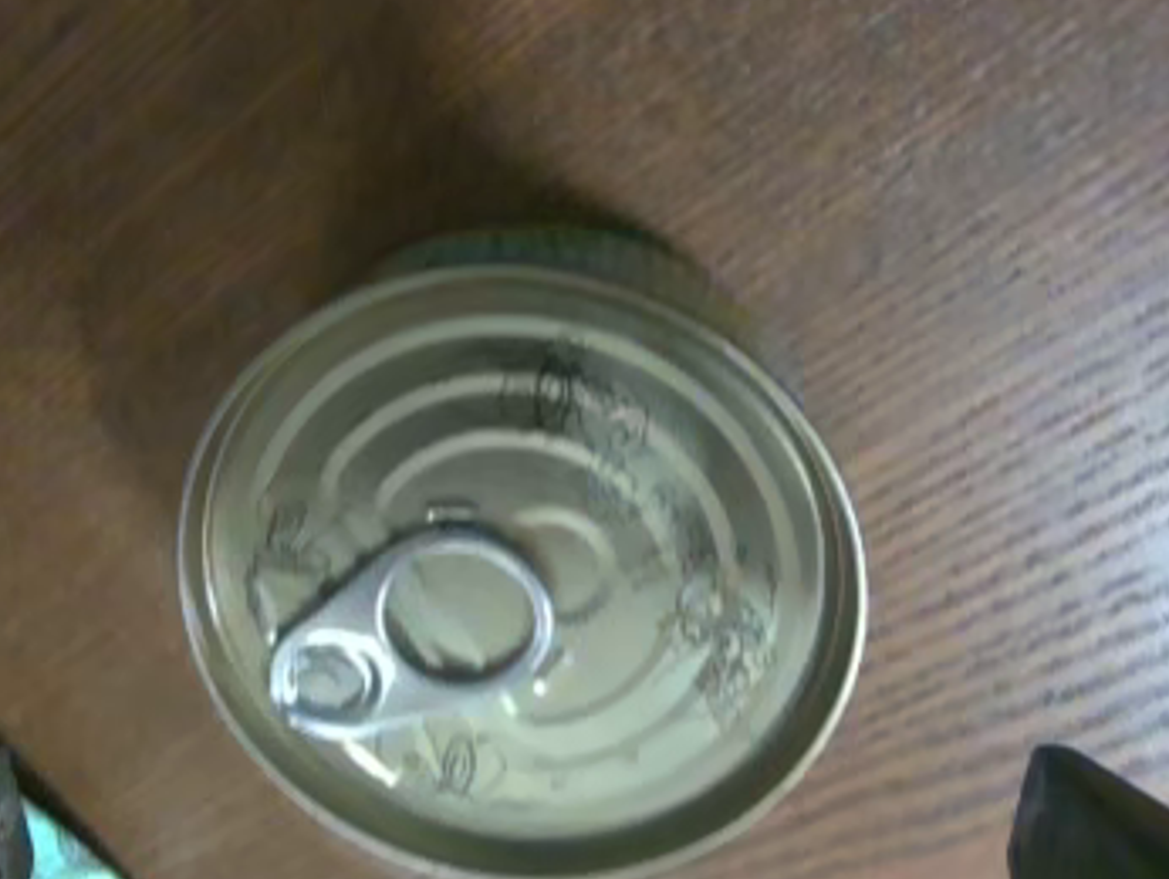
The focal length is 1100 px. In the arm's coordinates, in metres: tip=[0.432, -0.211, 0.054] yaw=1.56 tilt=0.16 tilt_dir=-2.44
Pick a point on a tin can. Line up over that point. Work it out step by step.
Tin can: pixel (521, 545)
Going straight down, the gripper lands at: (551, 637)
Offset right in the picture ≈ -0.004 m
Offset up in the picture ≈ 0.011 m
Picture right, in the arm's axes = (cos(yaw), sin(yaw)) = (cos(1.56), sin(1.56)) = (0.011, 1.000)
Picture up, in the arm's axes = (-sin(yaw), cos(yaw)) = (-1.000, 0.011)
Move = offset right × picture right + offset up × picture up = -0.004 × (0.011, 1.000) + 0.011 × (-1.000, 0.011) = (-0.011, -0.004) m
Goal = tip + move = (0.432, -0.211) + (-0.011, -0.004) = (0.421, -0.215) m
Distance to move = √((-0.011)² + (-0.004)²) = 0.012 m
Lined up already (within 0.02 m)? 0.012 < 0.02, so yes
